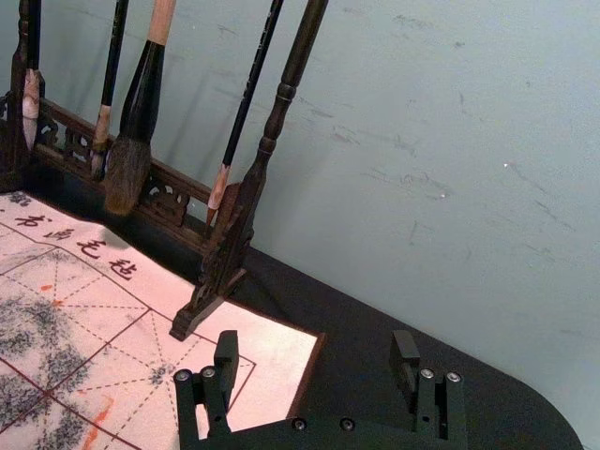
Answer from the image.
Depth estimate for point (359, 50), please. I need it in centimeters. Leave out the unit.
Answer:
35.5
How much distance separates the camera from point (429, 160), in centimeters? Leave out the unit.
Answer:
36.6
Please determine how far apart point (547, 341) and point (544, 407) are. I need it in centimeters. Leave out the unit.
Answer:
6.6
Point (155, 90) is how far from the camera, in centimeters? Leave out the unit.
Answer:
27.7
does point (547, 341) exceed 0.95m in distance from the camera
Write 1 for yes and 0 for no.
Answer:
0
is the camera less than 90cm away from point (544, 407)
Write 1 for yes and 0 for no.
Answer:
1
